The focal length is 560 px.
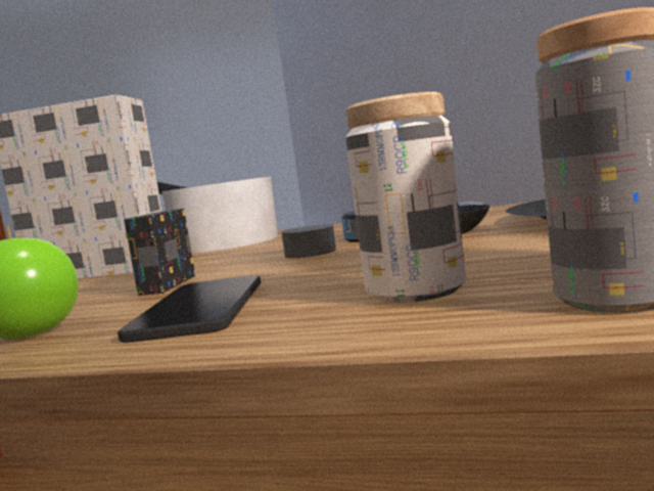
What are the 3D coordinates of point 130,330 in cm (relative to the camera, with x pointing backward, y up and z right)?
(-36.9, -5.6, -12.9)

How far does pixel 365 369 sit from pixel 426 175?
5.53 inches

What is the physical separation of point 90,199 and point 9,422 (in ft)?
5.240

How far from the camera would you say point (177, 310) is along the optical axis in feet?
1.348

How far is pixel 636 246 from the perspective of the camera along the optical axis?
283mm

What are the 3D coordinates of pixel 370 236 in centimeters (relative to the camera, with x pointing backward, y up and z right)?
(-37.7, 0.6, 2.9)

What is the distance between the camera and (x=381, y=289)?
0.378 meters

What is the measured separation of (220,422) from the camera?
1.687 meters

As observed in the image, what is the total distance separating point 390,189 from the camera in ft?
1.183

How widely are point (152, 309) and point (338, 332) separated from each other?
6.68 inches

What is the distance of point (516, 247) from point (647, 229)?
0.792 ft

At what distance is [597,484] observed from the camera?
1.144 m

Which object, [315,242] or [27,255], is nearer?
[27,255]

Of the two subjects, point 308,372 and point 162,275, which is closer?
point 308,372

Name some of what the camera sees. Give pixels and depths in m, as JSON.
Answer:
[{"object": "pot", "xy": [225, 213], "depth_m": 0.816}, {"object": "jar", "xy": [599, 159], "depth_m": 0.281}, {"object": "box", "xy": [80, 178], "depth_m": 0.695}]

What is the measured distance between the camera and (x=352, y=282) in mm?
464

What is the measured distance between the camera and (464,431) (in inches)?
56.52

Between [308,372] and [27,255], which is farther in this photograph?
[27,255]
